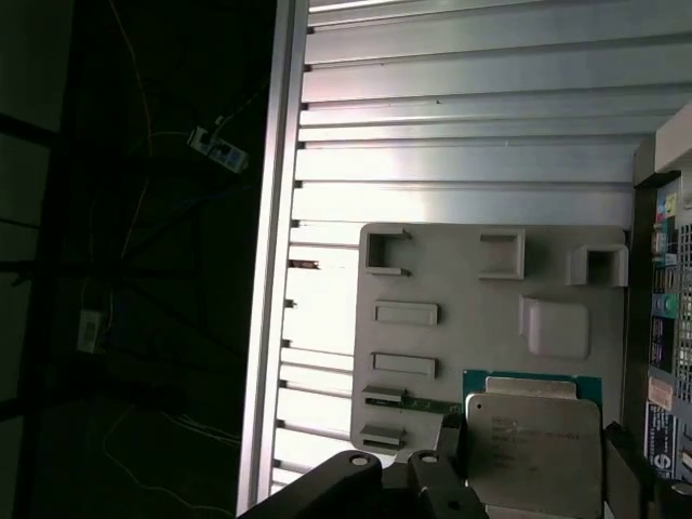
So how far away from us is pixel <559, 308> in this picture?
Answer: 20.7 centimeters.
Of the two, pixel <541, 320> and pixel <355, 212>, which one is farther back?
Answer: Pixel <355, 212>.
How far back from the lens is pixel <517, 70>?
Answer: 32.1 centimeters.
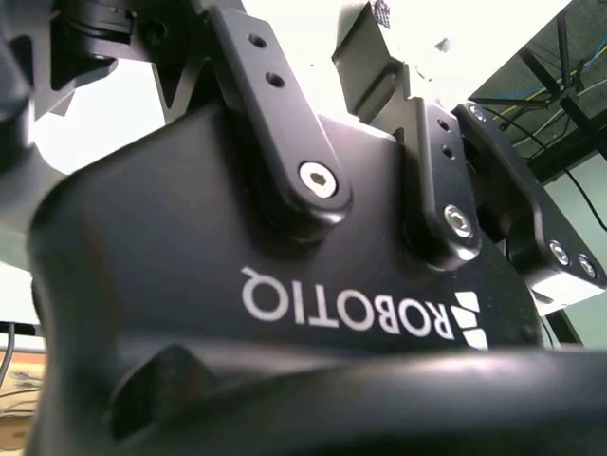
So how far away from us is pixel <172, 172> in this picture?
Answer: 7.1 centimeters.
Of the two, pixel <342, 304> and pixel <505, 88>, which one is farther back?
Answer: Pixel <505, 88>.
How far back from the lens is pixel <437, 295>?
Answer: 8.5 centimeters.
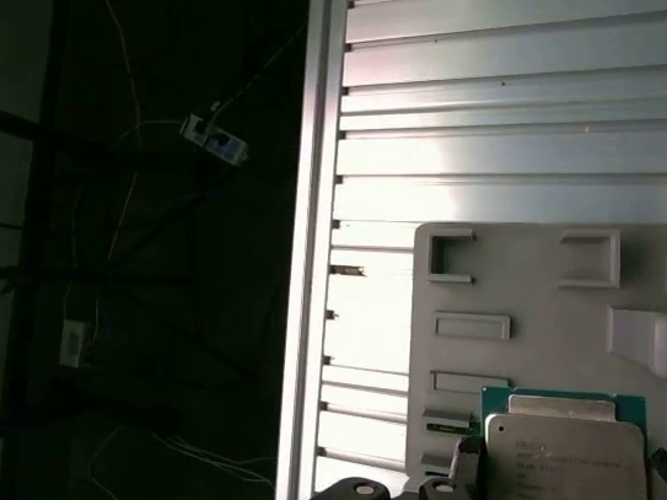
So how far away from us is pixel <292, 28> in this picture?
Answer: 129.1 centimeters.
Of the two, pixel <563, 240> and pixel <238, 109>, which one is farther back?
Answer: Pixel <238, 109>.
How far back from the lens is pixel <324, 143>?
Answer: 36.5 centimeters.
